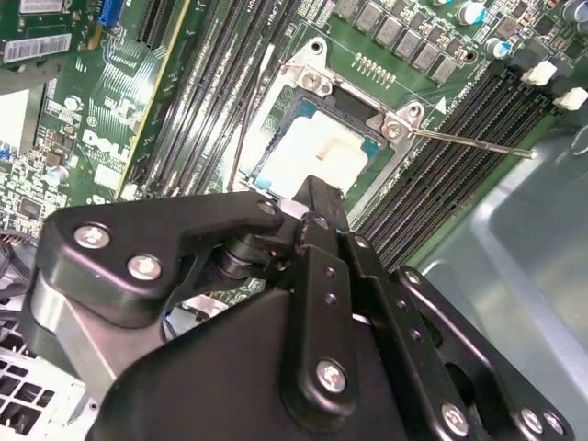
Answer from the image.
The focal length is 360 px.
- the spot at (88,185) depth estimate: 8.2 inches
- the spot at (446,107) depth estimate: 7.0 inches
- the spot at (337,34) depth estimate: 6.4 inches
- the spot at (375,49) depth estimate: 6.5 inches
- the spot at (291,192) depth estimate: 7.8 inches
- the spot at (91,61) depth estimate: 6.8 inches
